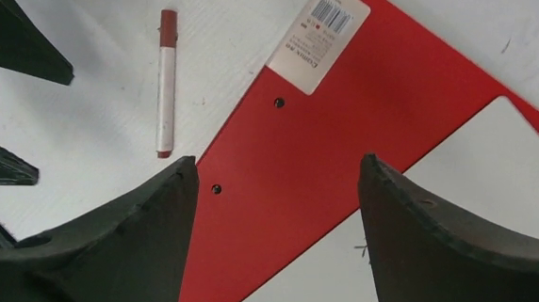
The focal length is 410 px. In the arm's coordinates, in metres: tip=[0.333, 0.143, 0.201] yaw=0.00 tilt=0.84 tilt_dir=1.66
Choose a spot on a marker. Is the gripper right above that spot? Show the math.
Marker: at (168, 32)
Where the gripper would land: (302, 129)
Error right in the picture ≈ -0.110 m
Error up in the picture ≈ 0.078 m
Picture right, in the arm's axes = (cos(yaw), sin(yaw)) = (cos(0.00), sin(0.00)) = (1.000, 0.000)
Picture up, in the arm's axes = (-sin(yaw), cos(yaw)) = (0.000, 1.000)
Move = error right × picture right + error up × picture up = -0.110 × (1.000, 0.000) + 0.078 × (0.000, 1.000) = (-0.110, 0.078) m
Target = tip + move = (0.333, 0.143) + (-0.110, 0.078) = (0.223, 0.221) m
Distance to move = √((-0.110)² + 0.078²) = 0.135 m
Lined up (within 0.02 m)? 0.135 ≥ 0.02, so no
